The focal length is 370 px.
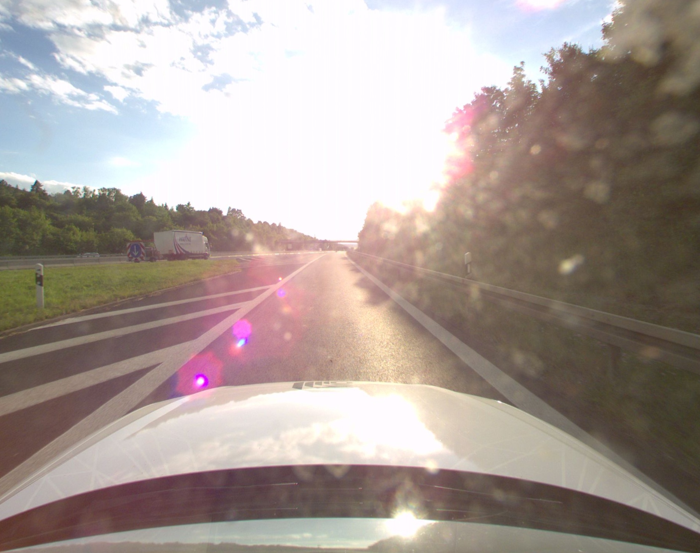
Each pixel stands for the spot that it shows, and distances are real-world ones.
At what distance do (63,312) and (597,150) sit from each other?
13663mm

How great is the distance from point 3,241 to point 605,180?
83376 mm

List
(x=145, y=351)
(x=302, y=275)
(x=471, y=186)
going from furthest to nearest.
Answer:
(x=302, y=275)
(x=471, y=186)
(x=145, y=351)

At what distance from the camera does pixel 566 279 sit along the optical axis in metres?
9.73

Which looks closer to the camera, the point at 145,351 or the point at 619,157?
the point at 145,351

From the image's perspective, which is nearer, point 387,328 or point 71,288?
point 387,328

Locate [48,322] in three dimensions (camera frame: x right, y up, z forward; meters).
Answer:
(-6.00, -0.90, 6.88)

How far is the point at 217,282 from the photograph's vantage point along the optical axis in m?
15.2

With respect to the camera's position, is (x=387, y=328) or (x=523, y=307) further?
(x=387, y=328)

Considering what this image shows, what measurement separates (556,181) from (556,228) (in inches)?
62.1

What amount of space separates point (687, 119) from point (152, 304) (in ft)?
41.6

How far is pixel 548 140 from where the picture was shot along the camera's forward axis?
13100mm

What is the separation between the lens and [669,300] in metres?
7.19

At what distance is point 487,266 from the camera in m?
14.2

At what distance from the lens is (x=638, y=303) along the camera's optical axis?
7638 millimetres

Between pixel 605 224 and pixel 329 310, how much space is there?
8.06m

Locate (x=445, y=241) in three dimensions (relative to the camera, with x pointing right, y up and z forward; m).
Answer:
(5.92, 2.30, 23.91)

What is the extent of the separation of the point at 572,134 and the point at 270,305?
10.3 m

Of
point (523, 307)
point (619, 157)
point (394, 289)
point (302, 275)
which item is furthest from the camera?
point (302, 275)

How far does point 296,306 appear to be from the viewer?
897cm

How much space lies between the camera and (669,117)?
825 centimetres

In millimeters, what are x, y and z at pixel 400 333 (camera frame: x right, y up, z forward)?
(823, -931, 6471)

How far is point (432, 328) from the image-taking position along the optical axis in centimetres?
687
